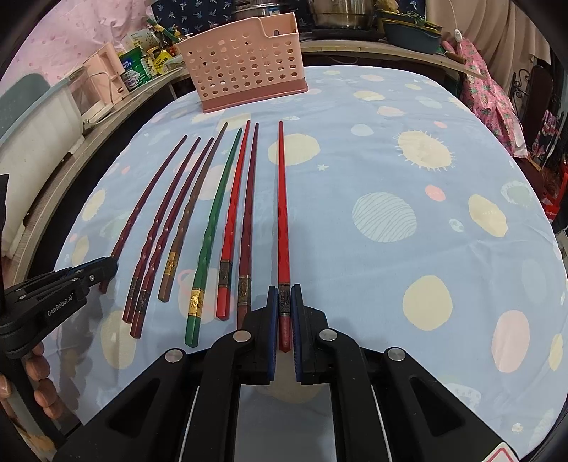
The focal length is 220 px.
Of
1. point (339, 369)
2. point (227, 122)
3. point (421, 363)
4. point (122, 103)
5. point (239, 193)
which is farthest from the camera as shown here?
point (122, 103)

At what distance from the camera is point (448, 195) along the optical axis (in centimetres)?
14.7

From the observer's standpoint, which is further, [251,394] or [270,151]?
[270,151]

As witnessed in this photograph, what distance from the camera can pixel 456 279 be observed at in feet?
0.365

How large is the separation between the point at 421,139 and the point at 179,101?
53.2 centimetres

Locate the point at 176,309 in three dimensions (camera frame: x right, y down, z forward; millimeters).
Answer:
(-78, 50, 137)

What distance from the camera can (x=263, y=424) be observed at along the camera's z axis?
0.293ft

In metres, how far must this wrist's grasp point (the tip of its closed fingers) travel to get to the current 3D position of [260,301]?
0.017

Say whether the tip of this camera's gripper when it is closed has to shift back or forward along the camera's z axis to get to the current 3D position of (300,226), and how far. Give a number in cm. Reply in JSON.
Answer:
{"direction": "forward", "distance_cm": 2.7}

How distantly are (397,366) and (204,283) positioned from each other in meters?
0.126

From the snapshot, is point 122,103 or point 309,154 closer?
point 309,154

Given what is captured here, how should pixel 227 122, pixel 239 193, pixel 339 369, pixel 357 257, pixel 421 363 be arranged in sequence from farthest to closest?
pixel 227 122 → pixel 239 193 → pixel 357 257 → pixel 421 363 → pixel 339 369

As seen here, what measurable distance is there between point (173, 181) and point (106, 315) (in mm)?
158

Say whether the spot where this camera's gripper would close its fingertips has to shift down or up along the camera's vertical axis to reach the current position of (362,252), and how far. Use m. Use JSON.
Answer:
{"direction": "up", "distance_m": 0.028}

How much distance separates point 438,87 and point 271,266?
1.584ft

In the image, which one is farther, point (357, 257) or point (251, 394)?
point (357, 257)

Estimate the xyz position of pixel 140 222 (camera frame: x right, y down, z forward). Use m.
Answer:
(-0.151, -0.017, 0.194)

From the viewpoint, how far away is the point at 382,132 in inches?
7.98

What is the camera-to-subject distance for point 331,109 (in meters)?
0.244

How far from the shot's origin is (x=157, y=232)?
0.593 ft

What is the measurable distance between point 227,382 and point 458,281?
144 millimetres

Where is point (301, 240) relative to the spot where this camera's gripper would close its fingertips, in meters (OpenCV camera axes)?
(0.010, -0.036, 0.021)

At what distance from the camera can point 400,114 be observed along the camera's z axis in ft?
0.724

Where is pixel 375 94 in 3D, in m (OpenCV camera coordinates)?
(0.137, -0.219, 0.262)

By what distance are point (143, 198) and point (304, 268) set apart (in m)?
0.204

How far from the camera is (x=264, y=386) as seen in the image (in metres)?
0.103

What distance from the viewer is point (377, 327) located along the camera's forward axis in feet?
0.360
